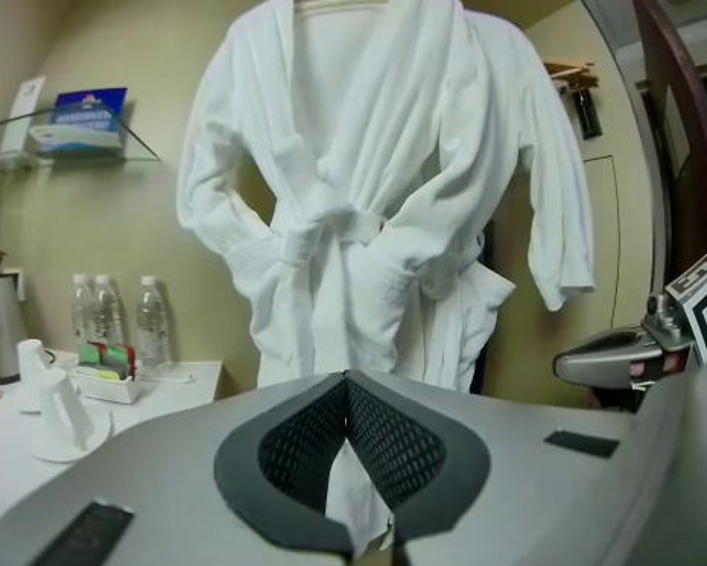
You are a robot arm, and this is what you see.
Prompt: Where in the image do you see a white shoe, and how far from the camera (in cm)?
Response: not in this picture

Prompt: Locate any bathrobe and estimate the distance from the camera (cm).
Response: column 370, row 177, 25.3 centimetres

